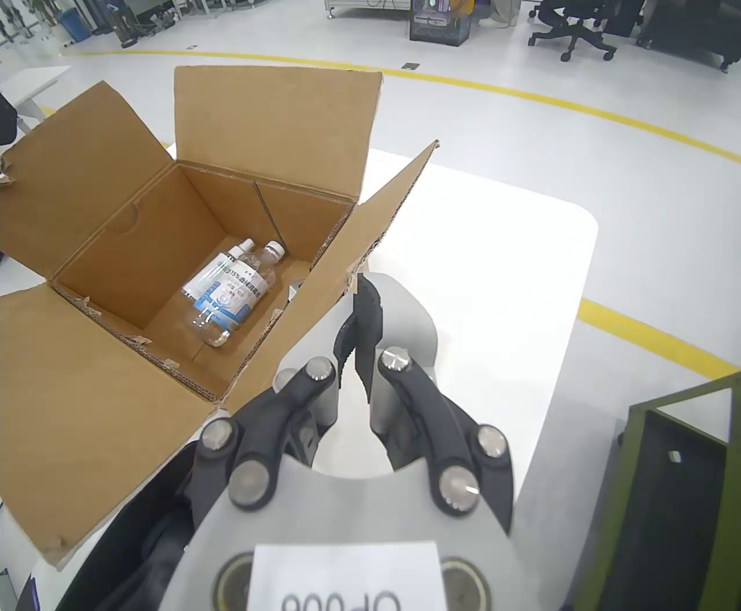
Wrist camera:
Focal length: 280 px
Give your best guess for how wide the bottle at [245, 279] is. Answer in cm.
6.2
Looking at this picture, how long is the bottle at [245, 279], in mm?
173
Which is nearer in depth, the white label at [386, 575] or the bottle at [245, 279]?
white label
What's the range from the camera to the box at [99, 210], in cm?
34.1
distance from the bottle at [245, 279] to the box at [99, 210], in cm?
19.9
